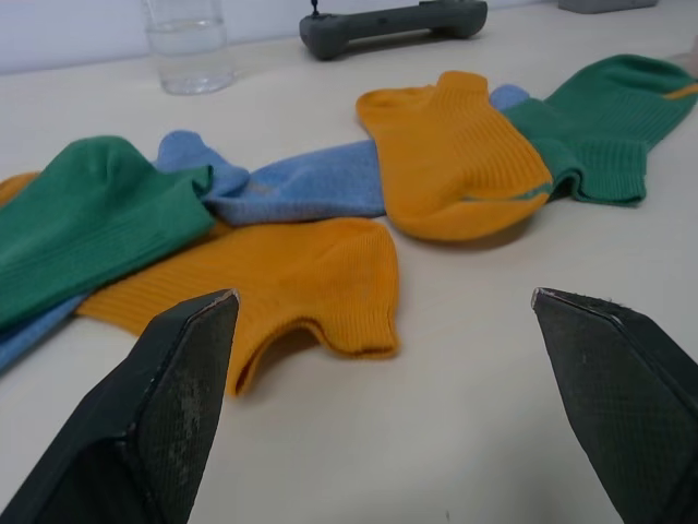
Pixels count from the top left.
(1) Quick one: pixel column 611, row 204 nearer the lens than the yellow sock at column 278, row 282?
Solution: no
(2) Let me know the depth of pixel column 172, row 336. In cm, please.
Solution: The distance between the lens and pixel column 172, row 336 is 7.0 centimetres.
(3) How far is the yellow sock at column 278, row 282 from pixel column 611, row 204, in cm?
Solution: The vector from the yellow sock at column 278, row 282 to pixel column 611, row 204 has a length of 16.5 centimetres.
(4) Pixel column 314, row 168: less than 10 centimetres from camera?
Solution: no
